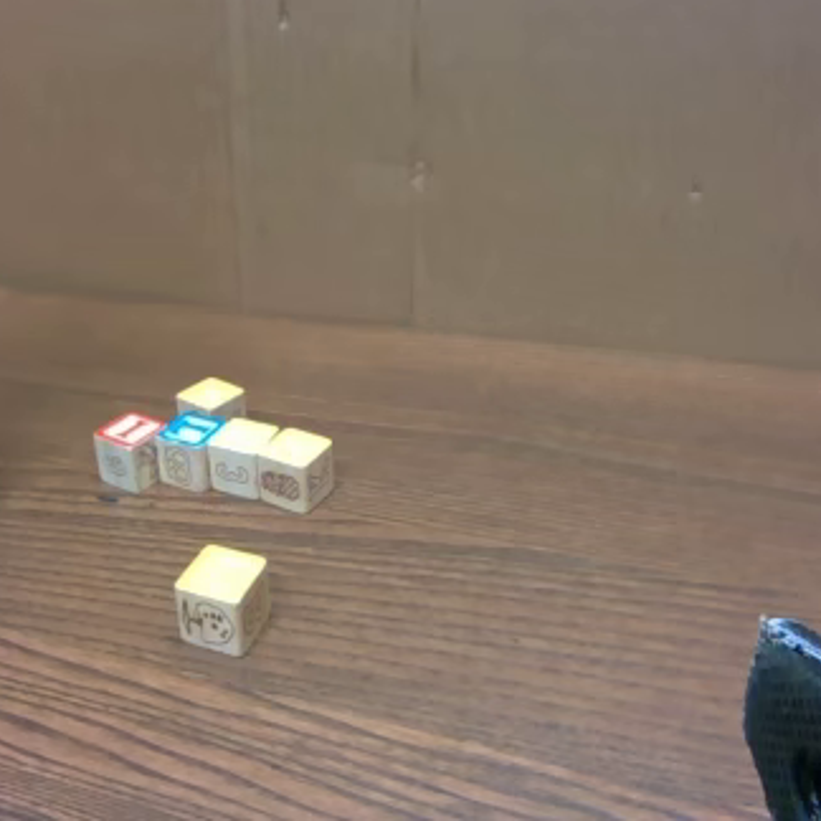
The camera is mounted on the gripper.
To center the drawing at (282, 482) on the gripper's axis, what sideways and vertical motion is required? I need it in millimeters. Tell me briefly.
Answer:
You'd move 35 millimeters to the left and 165 millimeters down.
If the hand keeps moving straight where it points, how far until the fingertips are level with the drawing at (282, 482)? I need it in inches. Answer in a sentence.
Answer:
To be level with the drawing at (282, 482), the gripper must still advance 11.5 inches.
